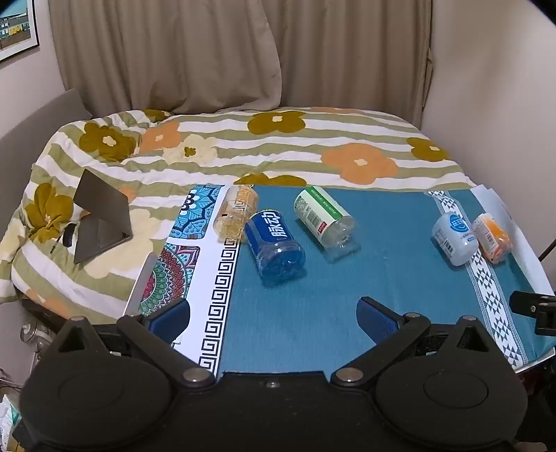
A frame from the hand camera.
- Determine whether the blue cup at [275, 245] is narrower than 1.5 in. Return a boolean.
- False
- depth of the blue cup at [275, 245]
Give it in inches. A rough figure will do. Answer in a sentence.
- From the viewpoint of this photo, the blue cup at [275, 245] is 13 in away.
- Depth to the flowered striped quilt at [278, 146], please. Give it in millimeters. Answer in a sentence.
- The distance between the lens and the flowered striped quilt at [278, 146] is 978 mm.
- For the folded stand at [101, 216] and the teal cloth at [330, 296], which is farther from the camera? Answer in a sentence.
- Between the folded stand at [101, 216] and the teal cloth at [330, 296], the object deeper in the scene is the folded stand.
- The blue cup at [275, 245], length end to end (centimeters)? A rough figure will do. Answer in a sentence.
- Measured along its longest side, the blue cup at [275, 245] is about 11 cm.
